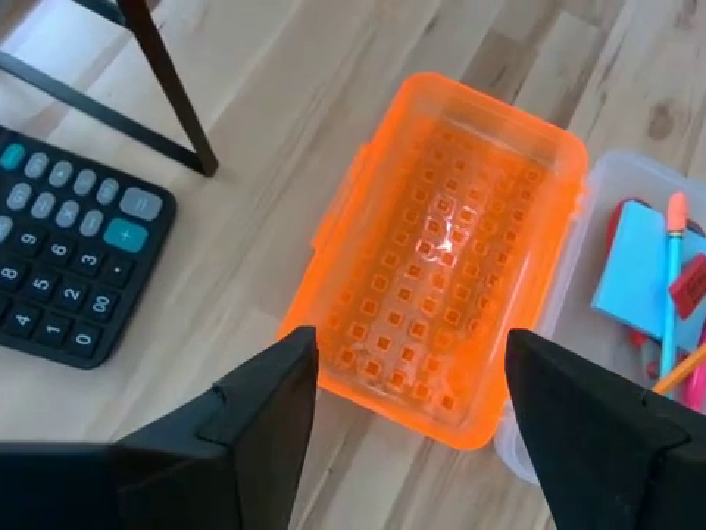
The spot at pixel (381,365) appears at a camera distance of 30.0 centimeters.
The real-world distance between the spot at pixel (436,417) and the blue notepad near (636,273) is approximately 15.8 centimeters.
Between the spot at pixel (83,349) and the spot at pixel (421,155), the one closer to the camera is the spot at pixel (83,349).
